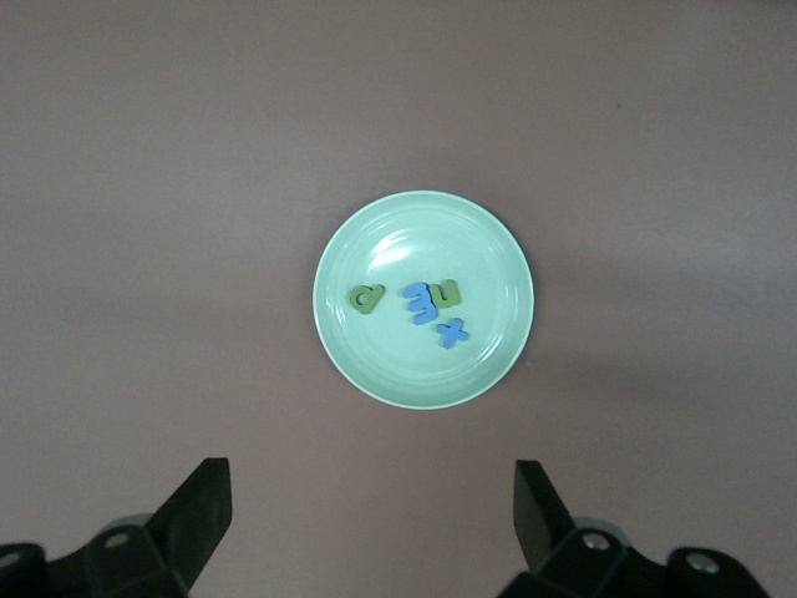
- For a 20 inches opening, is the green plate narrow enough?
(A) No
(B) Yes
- (B) Yes
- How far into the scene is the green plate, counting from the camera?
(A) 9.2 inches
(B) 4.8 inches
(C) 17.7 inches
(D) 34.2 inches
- (C) 17.7 inches
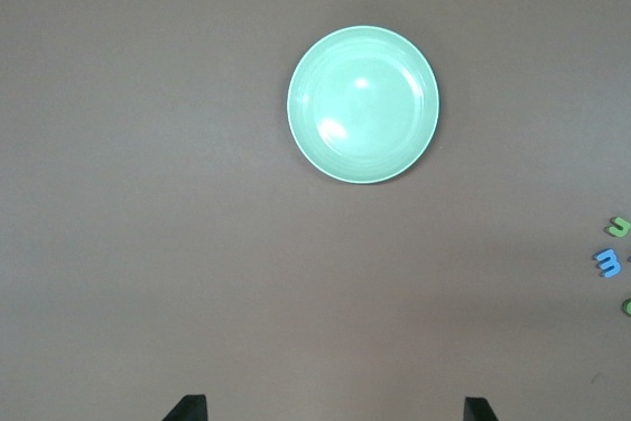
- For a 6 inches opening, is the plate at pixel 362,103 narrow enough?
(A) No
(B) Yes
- (A) No
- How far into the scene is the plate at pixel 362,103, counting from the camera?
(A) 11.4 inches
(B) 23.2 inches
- (B) 23.2 inches
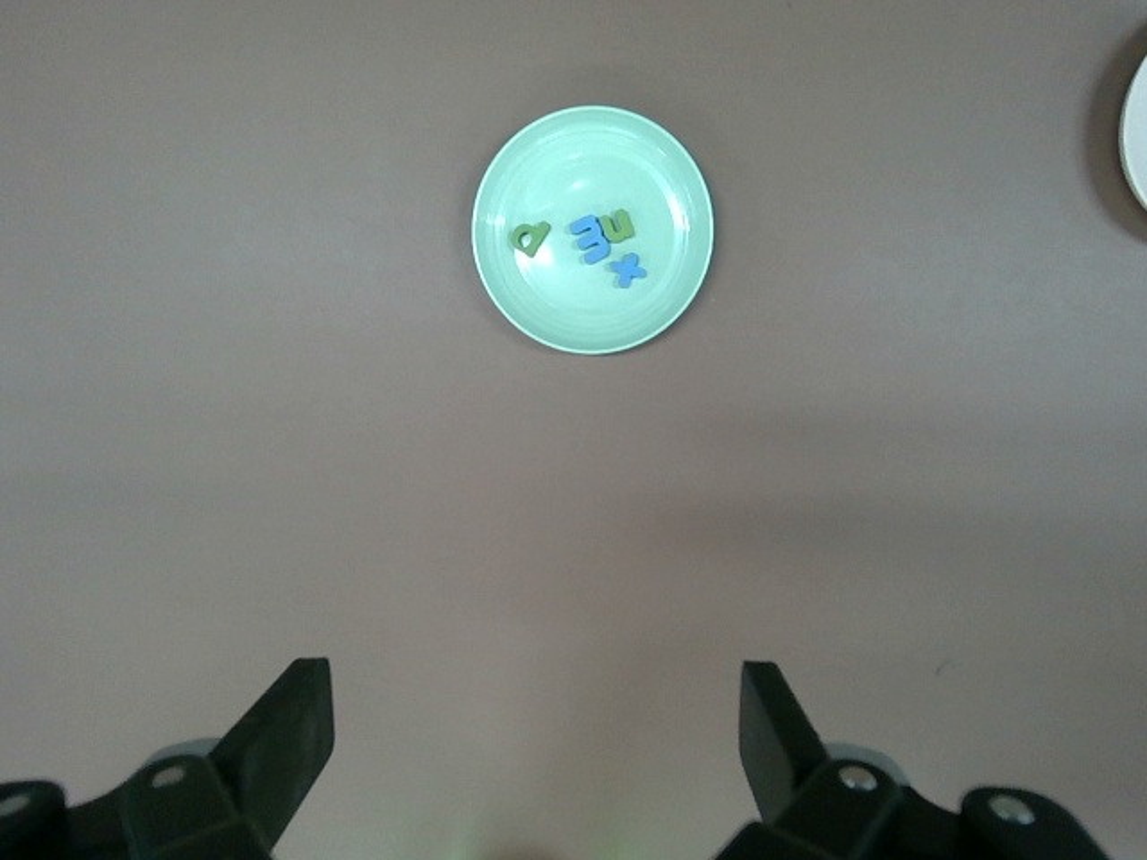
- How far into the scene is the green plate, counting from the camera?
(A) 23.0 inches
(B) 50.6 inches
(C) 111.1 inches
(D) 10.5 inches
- (A) 23.0 inches
